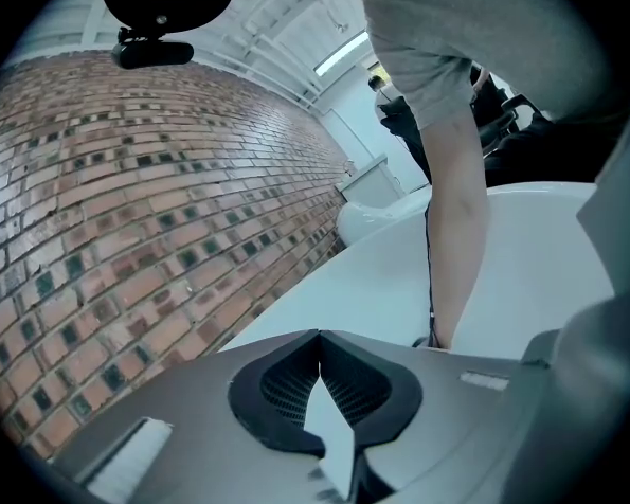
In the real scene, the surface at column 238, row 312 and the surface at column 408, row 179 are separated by 125.2 inches, point to point.
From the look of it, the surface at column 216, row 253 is 16.0 inches from the camera.
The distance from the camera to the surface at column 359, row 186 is 50.9 inches.
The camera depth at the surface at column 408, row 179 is 98.2 inches.
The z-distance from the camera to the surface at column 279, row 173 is 31.3 inches.
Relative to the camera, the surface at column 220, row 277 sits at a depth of 15.5 inches.
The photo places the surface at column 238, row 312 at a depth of 15.5 inches.
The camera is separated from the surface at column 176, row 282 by 11.9 inches.
